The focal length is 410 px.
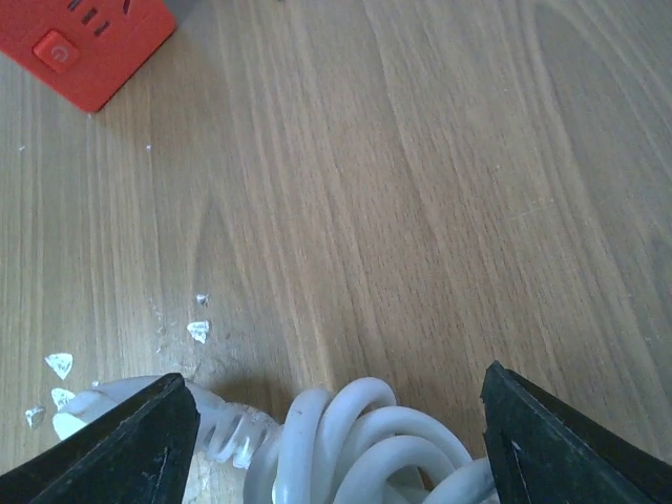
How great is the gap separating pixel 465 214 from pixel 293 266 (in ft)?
0.21

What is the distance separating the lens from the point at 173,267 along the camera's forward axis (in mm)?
157

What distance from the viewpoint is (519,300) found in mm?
131

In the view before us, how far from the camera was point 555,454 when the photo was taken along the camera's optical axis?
64mm

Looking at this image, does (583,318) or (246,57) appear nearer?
(583,318)

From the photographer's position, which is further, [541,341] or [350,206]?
[350,206]

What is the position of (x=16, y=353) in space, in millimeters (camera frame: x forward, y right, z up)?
(162, -128, -40)

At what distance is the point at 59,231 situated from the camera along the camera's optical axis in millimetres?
173

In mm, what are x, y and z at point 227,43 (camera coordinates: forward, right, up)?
(180, -49, 93)

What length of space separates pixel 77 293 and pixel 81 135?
2.87 inches

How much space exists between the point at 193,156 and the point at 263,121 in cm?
3.2

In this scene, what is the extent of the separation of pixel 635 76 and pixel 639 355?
0.313 ft

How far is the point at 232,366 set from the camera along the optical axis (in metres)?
0.14

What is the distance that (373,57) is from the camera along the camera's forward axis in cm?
16.4

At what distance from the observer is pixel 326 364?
137 millimetres

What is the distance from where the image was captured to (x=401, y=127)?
154 millimetres

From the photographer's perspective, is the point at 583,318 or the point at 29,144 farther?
the point at 29,144
